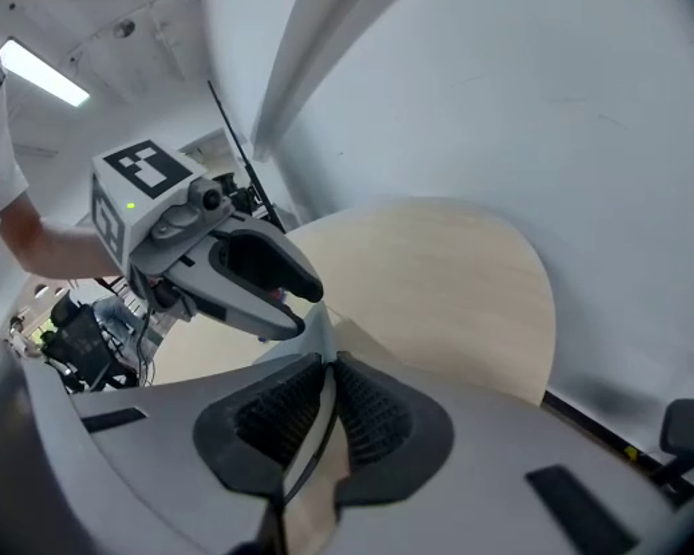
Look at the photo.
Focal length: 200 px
Let me know whether the table at pixel (460, 283) is farther from the camera than 8 inches. -> yes
In this picture, how far from the camera is point (426, 145)? -> 22.9 inches
How far away from the viewer does point (267, 165) sit? -> 108.2 inches
which one is more distant point (422, 330) or point (180, 359) -> point (180, 359)
Where along the depth axis is point (366, 302), counting from the camera? -> 14.5 inches
